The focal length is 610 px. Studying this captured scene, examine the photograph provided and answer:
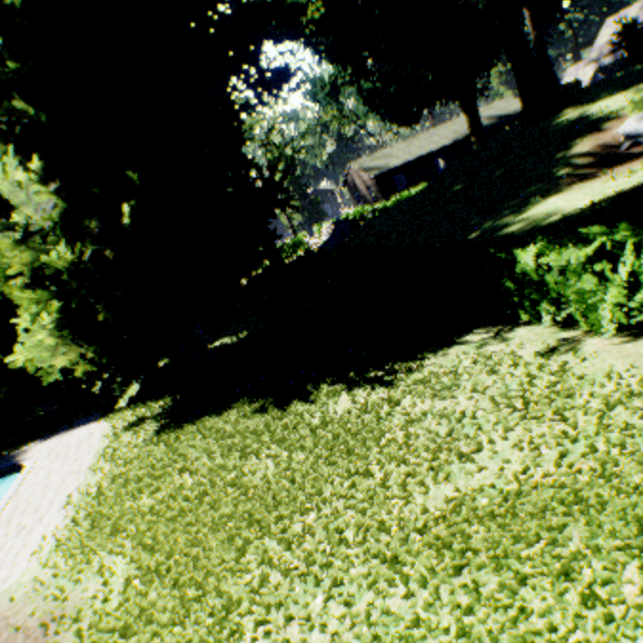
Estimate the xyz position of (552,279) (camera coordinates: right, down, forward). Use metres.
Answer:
(4.44, -0.78, 11.73)

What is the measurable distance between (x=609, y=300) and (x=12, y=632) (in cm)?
1116

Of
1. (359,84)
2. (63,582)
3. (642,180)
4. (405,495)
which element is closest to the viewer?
(405,495)

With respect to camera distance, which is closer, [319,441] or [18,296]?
[319,441]

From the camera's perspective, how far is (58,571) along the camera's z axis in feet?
36.1

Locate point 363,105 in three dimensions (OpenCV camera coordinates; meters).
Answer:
(3.85, -19.48, 56.58)

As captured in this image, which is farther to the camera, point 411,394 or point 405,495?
point 411,394

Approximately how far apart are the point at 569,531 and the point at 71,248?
56.4 ft

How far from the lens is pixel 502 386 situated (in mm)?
10894

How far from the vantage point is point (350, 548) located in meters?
7.86

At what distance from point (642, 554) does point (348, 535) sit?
3734 mm

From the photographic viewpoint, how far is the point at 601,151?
1071 inches

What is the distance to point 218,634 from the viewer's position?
7188mm

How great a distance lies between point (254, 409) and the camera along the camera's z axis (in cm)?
1573

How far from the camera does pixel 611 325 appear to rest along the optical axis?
10577 mm

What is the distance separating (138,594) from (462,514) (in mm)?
4953

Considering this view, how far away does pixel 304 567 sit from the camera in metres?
7.86

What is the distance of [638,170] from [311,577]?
65.0 feet

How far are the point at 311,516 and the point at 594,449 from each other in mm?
4055

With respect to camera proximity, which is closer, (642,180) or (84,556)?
(84,556)

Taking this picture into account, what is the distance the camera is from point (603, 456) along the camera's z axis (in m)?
7.47

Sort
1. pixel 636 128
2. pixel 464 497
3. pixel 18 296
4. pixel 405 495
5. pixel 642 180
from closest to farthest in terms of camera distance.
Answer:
pixel 464 497, pixel 405 495, pixel 18 296, pixel 642 180, pixel 636 128

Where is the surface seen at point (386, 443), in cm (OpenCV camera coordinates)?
(113, 213, 1046)
